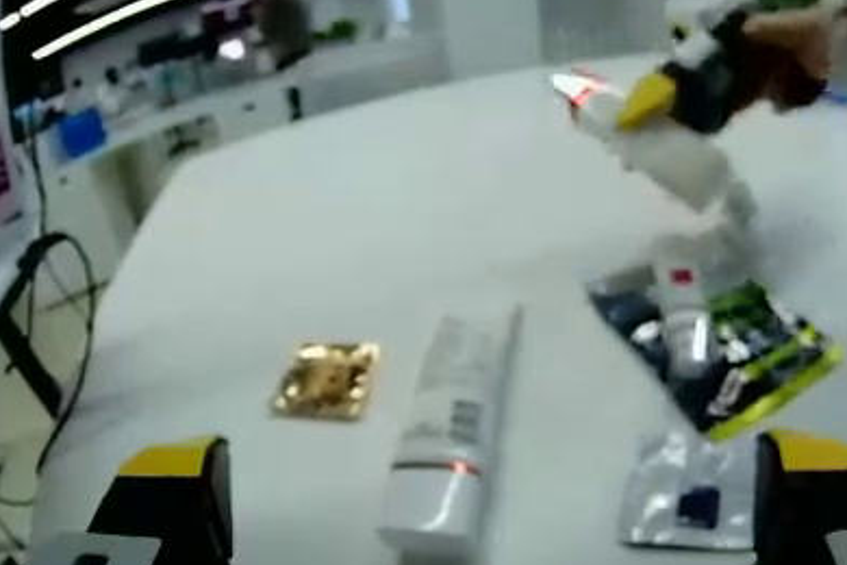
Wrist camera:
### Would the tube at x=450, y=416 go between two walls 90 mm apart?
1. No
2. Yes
2

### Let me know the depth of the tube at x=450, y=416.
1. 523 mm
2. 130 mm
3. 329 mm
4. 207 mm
4

